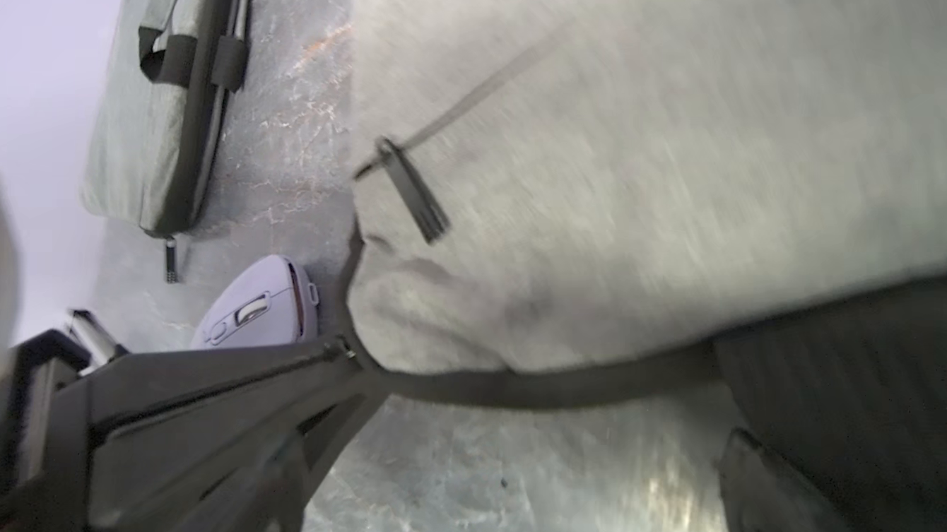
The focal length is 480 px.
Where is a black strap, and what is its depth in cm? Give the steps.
Location: (233, 49)
Edge pixels: (225, 88), (235, 37)
Span in the image = √((235 − 225)² + (88 − 37)²) = 52 px
True span ≈ 3.7 cm
Distance from the camera = focal length × true span / span in the image = 480 × 3.7 / 52 = 34.2 cm
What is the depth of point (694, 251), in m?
0.095
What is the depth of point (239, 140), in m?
0.347
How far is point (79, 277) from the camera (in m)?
0.613
